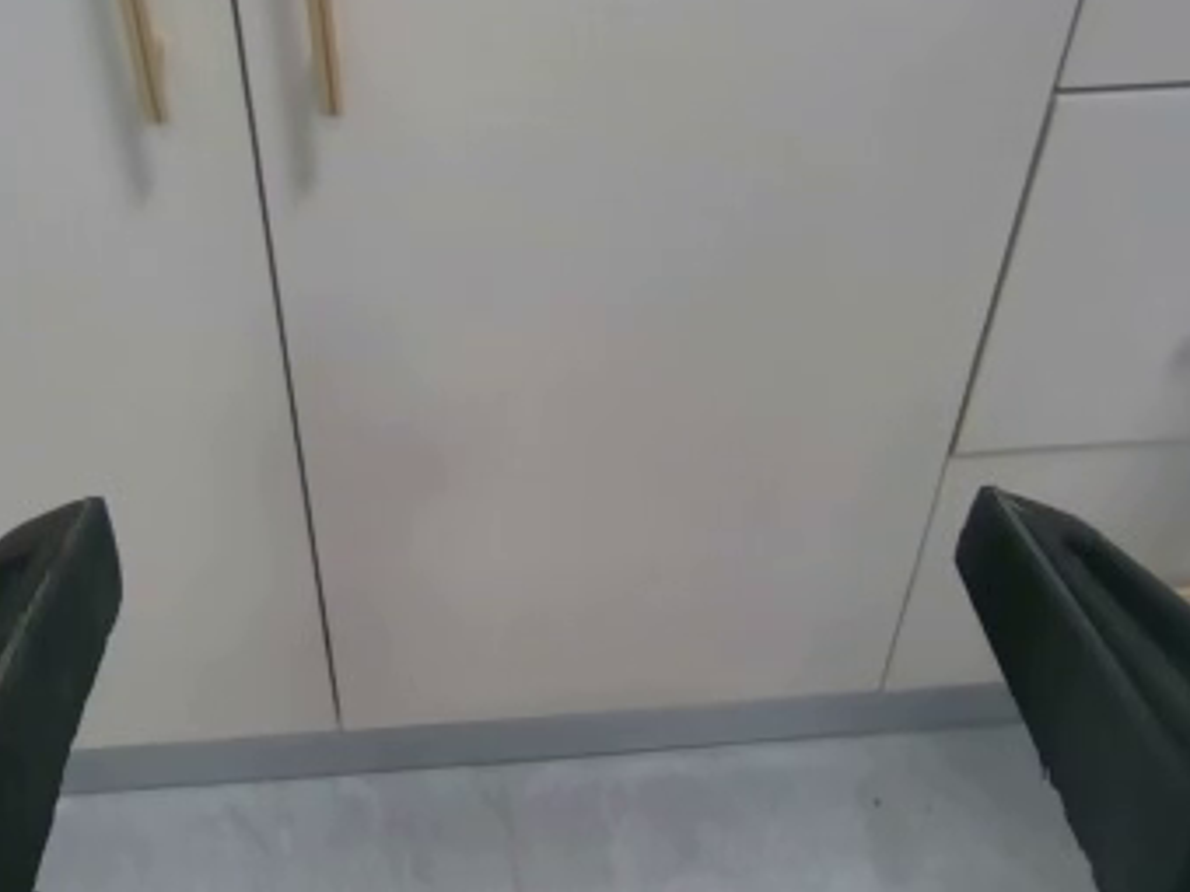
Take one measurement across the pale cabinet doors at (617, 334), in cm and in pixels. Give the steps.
True size ≈ 38.9 cm
Endpoints: (288, 334), (978, 334)
Apparent size = 978 - 288 = 690 px
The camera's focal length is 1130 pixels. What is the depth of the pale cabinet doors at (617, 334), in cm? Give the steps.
Distance = focal length × true size / apparent size = 1130 × 38.9 / 690 = 63.7 cm
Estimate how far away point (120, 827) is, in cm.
89.6
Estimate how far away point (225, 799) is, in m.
0.919
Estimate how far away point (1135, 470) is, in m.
0.724
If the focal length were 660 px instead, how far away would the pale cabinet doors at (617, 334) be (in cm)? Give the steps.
Distance = focal length × true size / apparent size = 660 × 38.9 / 690 = 37.2 cm
